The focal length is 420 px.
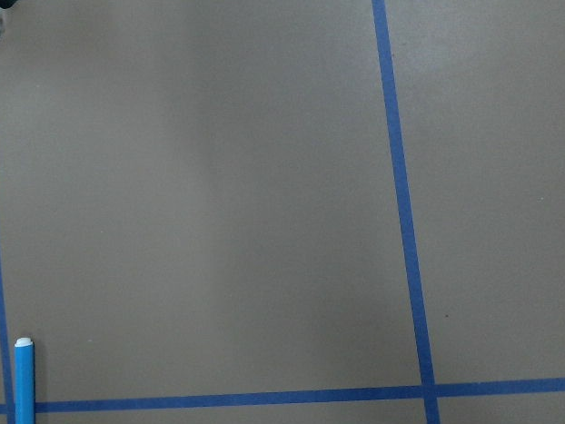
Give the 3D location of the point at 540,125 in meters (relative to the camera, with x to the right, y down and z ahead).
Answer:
(0.197, -0.066, 0.319)

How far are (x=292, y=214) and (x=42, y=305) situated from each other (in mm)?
263

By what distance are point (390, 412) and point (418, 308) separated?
8.7cm

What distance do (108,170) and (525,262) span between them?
366 millimetres

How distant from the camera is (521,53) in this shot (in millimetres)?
323

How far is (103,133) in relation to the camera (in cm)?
39.9

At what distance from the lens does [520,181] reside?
1.052 ft

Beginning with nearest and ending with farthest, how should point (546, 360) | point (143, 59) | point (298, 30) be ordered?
point (546, 360) → point (298, 30) → point (143, 59)

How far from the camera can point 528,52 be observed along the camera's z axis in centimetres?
32.2

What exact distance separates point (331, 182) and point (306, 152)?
33 mm

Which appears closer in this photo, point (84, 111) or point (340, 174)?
point (340, 174)

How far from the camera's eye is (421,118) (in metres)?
0.337

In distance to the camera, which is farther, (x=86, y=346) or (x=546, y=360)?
(x=86, y=346)

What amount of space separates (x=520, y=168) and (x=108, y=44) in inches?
14.97

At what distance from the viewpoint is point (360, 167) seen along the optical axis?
13.65 inches

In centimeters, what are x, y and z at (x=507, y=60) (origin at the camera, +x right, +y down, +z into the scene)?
(17.5, -11.8, 32.5)

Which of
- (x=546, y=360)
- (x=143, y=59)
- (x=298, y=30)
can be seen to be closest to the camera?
(x=546, y=360)

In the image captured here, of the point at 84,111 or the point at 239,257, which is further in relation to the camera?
the point at 84,111

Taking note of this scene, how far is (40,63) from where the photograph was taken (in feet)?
1.366

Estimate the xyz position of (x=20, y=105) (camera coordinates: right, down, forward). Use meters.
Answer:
(-0.264, -0.107, 0.420)

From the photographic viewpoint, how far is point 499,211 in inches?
12.72

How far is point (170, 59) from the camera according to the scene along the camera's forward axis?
386 millimetres

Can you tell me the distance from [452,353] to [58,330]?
35.6cm
